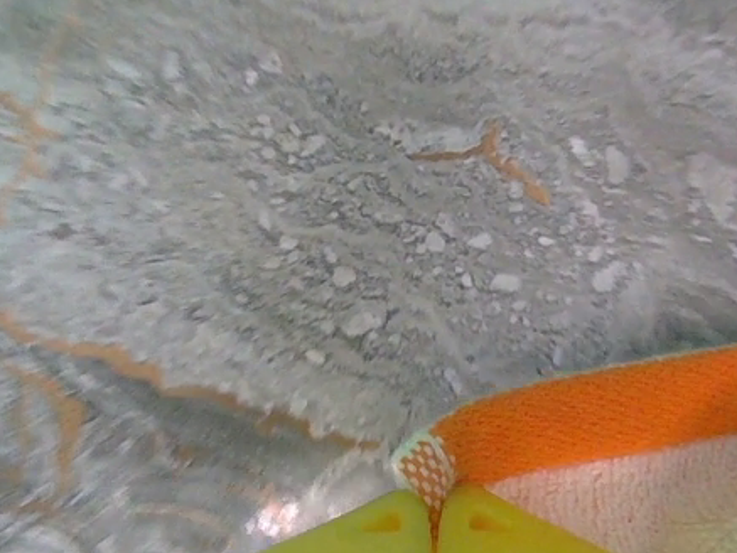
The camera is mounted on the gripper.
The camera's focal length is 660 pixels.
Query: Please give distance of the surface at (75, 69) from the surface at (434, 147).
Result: 2.0 inches.
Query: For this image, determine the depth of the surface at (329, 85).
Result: 3.7 inches.
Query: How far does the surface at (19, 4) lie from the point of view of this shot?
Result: 3.7 inches.
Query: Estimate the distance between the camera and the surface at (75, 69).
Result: 3.8 inches.
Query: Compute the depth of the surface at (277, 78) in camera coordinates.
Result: 3.7 inches.
